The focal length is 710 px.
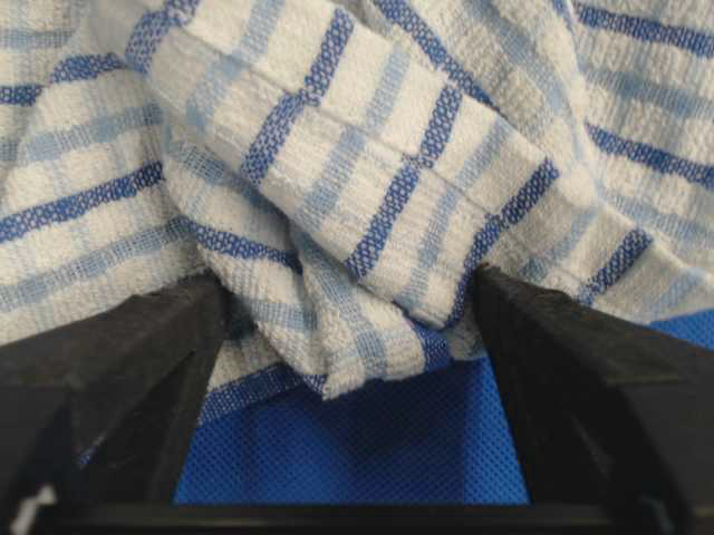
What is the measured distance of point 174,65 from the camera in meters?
0.14

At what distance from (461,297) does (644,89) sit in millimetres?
65

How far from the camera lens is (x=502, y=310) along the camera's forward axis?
14.2 centimetres

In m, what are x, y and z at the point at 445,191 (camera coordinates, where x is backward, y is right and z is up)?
(-0.153, 0.022, 0.015)

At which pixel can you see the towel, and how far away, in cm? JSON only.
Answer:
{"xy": [368, 167], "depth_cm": 14.5}

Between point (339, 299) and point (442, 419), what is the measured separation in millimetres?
43

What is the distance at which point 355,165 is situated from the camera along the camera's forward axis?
0.14 meters

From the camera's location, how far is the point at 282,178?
0.457ft

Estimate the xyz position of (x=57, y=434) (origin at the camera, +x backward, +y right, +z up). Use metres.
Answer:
(-0.089, -0.036, -0.022)

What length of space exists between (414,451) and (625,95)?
0.325ft

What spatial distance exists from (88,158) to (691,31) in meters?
0.14

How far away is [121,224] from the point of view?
0.524 feet

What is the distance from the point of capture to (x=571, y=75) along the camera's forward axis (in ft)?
0.51

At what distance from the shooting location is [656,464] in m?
0.09

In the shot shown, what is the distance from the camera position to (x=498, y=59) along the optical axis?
0.507 feet
